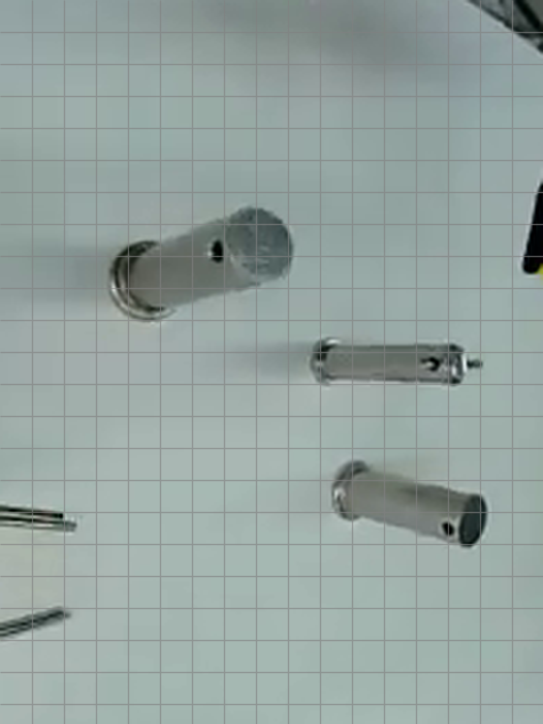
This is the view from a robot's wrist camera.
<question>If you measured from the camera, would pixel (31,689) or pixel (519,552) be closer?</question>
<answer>Pixel (31,689).</answer>
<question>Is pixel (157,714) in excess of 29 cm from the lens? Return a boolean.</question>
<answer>False</answer>
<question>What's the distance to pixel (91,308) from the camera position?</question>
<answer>17.8 cm.</answer>
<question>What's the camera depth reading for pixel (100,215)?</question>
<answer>18.0 cm.</answer>
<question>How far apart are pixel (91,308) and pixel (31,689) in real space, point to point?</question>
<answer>13.0 cm.</answer>
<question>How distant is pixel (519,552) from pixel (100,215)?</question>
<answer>33.1 cm.</answer>
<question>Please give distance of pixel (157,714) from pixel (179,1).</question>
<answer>28.1 cm.</answer>
